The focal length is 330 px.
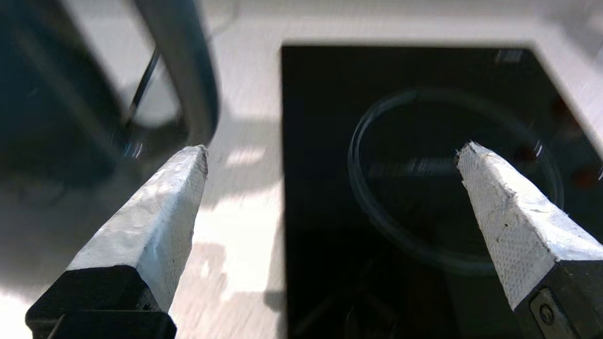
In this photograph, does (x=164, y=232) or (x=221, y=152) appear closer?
(x=164, y=232)

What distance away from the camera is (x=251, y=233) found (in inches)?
10.92

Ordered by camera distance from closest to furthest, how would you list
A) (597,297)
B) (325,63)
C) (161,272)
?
1. (597,297)
2. (161,272)
3. (325,63)

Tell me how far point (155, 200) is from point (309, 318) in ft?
0.599

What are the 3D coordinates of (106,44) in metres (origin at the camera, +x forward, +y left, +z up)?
(0.391, 0.230, 0.148)

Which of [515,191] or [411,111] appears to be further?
[411,111]

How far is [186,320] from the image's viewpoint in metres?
0.241

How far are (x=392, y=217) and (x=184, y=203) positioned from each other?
0.213 m

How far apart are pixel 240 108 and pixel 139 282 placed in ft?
0.951

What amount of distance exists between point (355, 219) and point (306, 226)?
1.61 inches

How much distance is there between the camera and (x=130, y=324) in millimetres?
63

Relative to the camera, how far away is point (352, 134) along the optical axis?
319 mm

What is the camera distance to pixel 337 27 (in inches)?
16.16

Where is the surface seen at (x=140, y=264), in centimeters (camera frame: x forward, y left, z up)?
(7.6, 3.7, -2.2)

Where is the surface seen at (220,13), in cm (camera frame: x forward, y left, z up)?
(41.3, 10.1, 19.5)

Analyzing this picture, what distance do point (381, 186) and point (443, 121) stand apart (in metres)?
0.100

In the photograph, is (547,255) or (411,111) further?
(411,111)

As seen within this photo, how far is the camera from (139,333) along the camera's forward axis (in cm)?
6.1

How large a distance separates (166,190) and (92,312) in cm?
4.0

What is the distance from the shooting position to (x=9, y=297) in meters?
0.247

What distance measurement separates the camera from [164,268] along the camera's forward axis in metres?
0.088

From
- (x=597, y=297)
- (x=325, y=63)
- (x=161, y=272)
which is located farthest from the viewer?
(x=325, y=63)

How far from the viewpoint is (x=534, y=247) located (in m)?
0.081
